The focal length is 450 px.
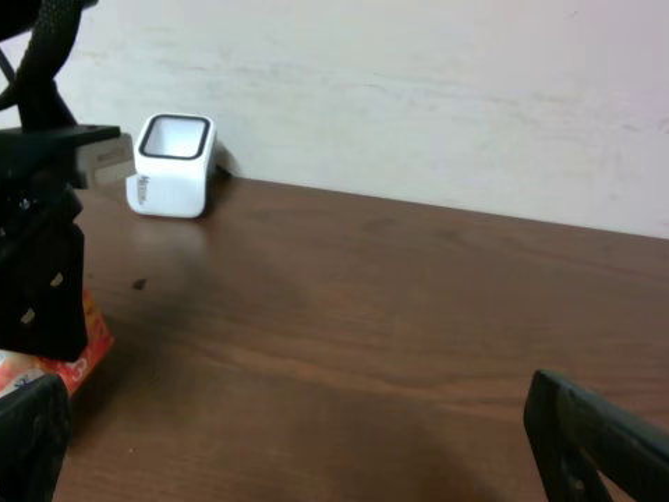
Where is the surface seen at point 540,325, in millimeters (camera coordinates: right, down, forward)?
(177, 65, 409)

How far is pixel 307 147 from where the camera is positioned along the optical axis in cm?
58.8

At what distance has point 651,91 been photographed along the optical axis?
1.711 ft

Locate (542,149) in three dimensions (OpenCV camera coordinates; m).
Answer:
(0.247, -0.121, 0.562)

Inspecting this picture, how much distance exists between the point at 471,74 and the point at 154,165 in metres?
0.370

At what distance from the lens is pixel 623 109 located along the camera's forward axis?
1.746 feet

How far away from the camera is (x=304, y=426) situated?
11.24 inches

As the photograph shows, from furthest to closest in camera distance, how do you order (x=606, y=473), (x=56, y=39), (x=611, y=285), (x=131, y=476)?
(x=611, y=285)
(x=131, y=476)
(x=56, y=39)
(x=606, y=473)

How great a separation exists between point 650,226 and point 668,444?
0.626 meters

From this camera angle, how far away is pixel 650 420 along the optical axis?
0.332m

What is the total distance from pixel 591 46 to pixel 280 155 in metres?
0.368

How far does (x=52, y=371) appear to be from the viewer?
21.8cm

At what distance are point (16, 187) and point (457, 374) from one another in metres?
0.303

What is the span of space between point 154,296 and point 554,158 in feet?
1.579

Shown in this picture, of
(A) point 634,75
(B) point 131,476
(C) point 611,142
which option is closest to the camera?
(B) point 131,476

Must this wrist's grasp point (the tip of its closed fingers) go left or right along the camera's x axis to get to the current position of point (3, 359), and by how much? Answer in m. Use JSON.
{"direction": "left", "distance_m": 0.153}

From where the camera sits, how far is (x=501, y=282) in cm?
46.3

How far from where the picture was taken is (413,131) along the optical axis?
1.856 ft

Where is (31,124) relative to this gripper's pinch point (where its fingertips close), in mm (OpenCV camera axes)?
(-136, -95, 108)

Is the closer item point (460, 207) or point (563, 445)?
point (563, 445)

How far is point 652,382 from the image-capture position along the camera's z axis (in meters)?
0.365

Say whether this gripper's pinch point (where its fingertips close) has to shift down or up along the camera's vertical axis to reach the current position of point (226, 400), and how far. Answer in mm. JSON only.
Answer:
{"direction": "down", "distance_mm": 64}

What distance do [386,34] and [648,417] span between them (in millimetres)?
433

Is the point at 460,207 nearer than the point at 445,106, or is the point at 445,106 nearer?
the point at 445,106

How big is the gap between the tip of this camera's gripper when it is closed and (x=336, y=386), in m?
0.230

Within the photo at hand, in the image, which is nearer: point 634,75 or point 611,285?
point 611,285

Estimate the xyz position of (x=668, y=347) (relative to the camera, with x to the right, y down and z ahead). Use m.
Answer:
(0.279, 0.081, 0.406)
